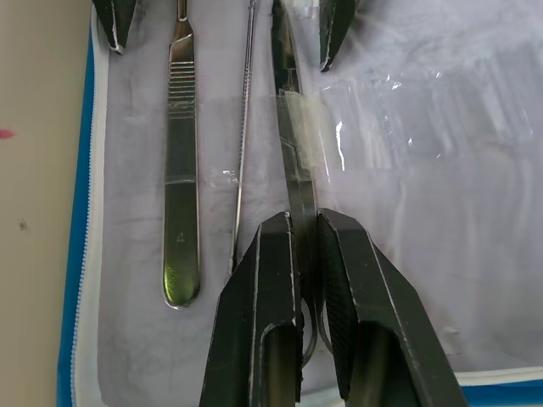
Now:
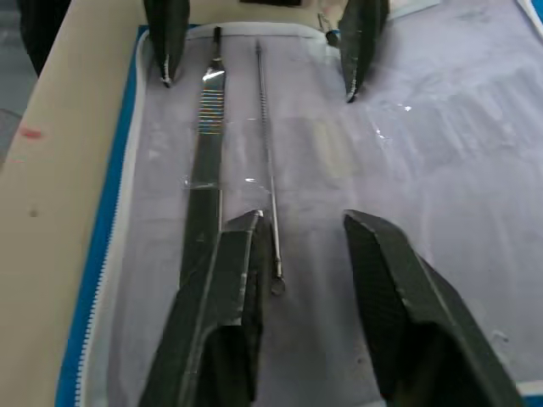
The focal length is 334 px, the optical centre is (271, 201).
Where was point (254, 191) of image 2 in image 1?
[229, 183]
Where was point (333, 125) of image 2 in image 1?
[315, 101]
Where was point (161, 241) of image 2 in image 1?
[137, 242]
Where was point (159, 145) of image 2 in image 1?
[128, 133]
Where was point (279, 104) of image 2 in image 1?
[256, 77]
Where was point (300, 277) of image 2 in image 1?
hidden
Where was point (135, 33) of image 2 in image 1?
out of view
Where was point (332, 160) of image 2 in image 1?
[310, 145]
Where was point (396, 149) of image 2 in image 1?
[379, 133]
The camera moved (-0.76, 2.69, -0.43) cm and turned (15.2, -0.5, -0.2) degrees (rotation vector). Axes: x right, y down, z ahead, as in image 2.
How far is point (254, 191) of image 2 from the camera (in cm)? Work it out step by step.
In image 1: (229, 183)
Lens distortion: small
Without the rotation = (229, 183) rotated by (-15.2, 0.5, 0.2) degrees = (231, 273)
Parallax in y = 273 - 191 = 82 px
Pixels from centre = 273 - 201 = 72 px
Depth = (focal length * move down - pixels from centre * move ahead) / parallax = (334 * 2.69 - 72 * (-0.43)) / 82 = (898.46 - (-30.96)) / 82 = 929.42 / 82 = 11.3 cm
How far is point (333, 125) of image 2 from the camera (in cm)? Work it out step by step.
In image 1: (315, 101)
Lens distortion: small
Without the rotation = (315, 101) rotated by (-15.2, 0.5, 0.2) degrees = (316, 193)
Parallax in y = 193 - 125 = 68 px
Pixels from centre = 193 - 201 = -8 px
Depth = (focal length * move down - pixels from centre * move ahead) / parallax = (334 * 2.69 - (-8) * (-0.43)) / 68 = (898.46 - 3.44) / 68 = 895.02 / 68 = 13.2 cm
